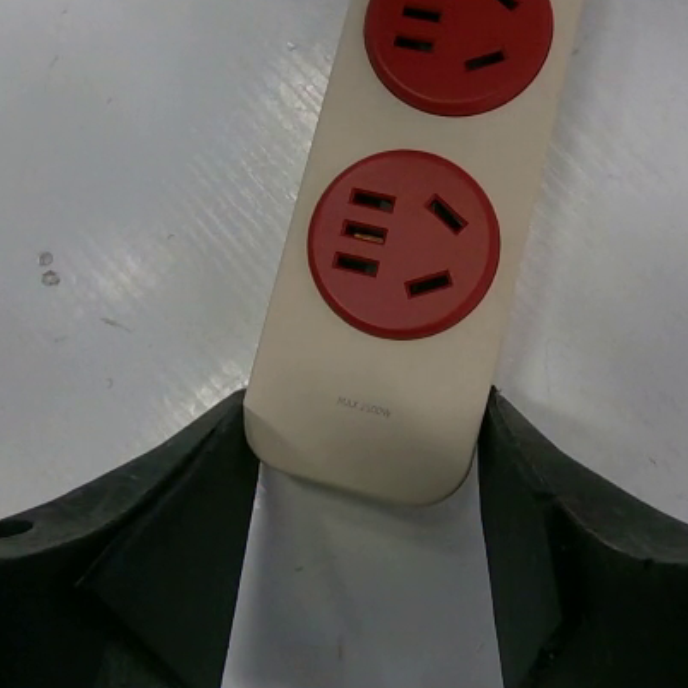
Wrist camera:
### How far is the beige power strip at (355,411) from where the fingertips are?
0.8 inches.

